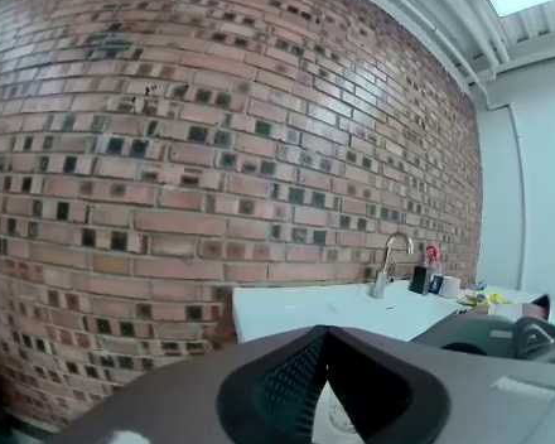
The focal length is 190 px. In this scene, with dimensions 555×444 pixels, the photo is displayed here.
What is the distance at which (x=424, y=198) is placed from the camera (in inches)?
30.31

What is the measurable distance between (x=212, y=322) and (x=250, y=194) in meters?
0.380

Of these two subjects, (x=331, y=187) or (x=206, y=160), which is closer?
(x=206, y=160)

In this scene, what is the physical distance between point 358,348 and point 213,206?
0.504m

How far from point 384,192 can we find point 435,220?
450 millimetres

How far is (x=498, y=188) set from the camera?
918 mm

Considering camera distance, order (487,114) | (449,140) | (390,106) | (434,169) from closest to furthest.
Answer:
1. (390,106)
2. (434,169)
3. (449,140)
4. (487,114)

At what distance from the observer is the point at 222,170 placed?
525 millimetres

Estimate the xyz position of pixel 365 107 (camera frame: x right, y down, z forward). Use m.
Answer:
(0.334, -0.478, 0.659)

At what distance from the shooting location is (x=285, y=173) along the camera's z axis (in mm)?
573

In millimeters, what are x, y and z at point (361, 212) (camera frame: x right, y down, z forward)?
(307, -38, 653)

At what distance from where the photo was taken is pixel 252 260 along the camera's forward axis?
0.548 m

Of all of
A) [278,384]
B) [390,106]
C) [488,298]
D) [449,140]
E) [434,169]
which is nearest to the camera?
[278,384]

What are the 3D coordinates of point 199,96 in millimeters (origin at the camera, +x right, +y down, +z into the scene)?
(-236, -357, 502)

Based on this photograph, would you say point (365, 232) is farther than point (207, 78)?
Yes

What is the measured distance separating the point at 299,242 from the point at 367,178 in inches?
14.47

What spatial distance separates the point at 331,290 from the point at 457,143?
1366 mm

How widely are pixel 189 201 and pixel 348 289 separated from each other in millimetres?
575

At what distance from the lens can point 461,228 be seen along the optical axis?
90.5 cm

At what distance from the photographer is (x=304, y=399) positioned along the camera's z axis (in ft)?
0.245

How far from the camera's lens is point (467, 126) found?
0.989 meters

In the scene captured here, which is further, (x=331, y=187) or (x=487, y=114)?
(x=487, y=114)

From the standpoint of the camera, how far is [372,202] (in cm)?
66.7
